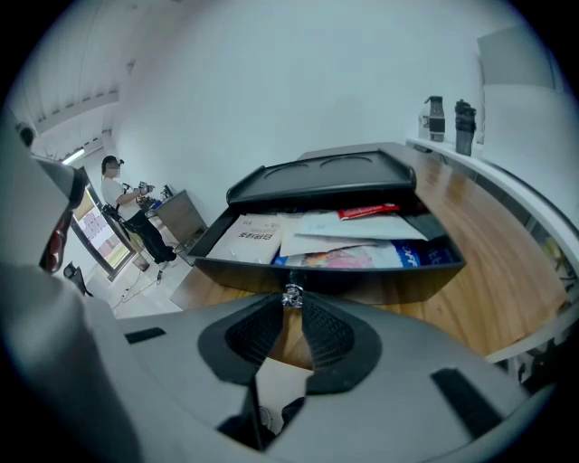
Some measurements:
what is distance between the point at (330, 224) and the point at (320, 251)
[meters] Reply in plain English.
The point at (330, 224) and the point at (320, 251) are 0.031 m apart.
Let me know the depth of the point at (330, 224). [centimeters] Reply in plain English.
The point at (330, 224) sits 13.7 cm from the camera.
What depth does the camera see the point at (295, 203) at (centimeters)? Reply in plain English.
The point at (295, 203) is at a depth of 16.8 cm.
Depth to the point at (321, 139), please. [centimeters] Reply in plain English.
The point at (321, 139) has a depth from the camera of 78.9 cm.
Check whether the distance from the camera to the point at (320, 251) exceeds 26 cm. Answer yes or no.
No
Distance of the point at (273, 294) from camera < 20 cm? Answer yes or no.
Yes
